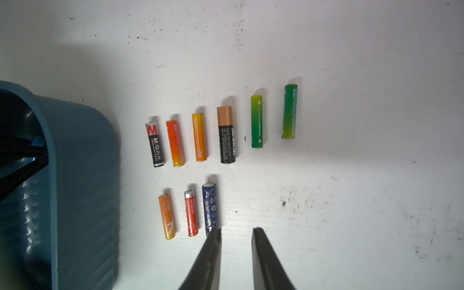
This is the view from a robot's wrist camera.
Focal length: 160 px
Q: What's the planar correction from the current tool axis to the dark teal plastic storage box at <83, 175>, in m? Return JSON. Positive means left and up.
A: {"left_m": 0.117, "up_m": 0.011}
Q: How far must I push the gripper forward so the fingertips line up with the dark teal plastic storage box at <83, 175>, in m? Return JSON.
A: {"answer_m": 0.040}
